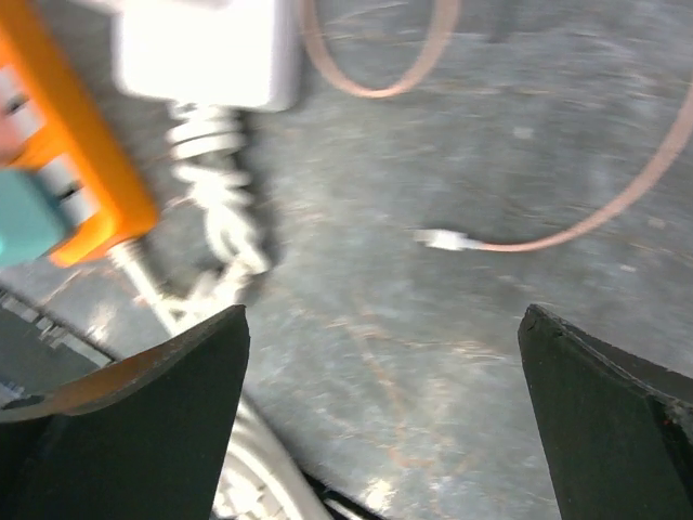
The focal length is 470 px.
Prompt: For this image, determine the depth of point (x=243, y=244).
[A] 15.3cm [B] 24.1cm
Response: B

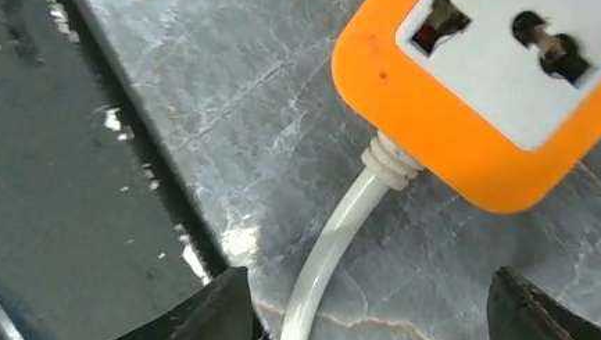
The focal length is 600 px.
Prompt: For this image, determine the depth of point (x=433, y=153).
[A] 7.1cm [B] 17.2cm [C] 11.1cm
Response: C

